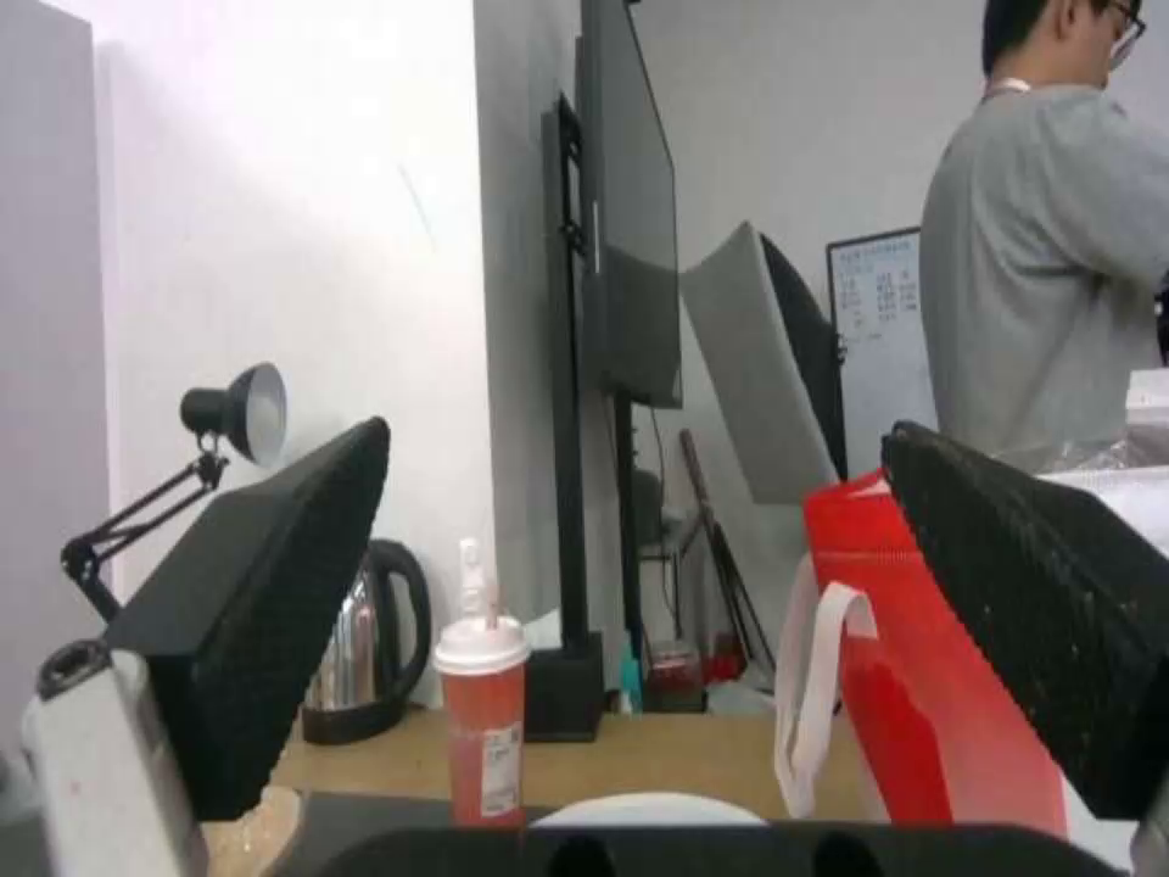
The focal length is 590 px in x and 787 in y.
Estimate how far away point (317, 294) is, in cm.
107.5
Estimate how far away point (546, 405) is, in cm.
120.7
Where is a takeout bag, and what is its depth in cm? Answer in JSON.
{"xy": [901, 681], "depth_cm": 31.9}
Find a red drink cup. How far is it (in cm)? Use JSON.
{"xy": [482, 718], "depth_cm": 51.7}
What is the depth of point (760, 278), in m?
1.69
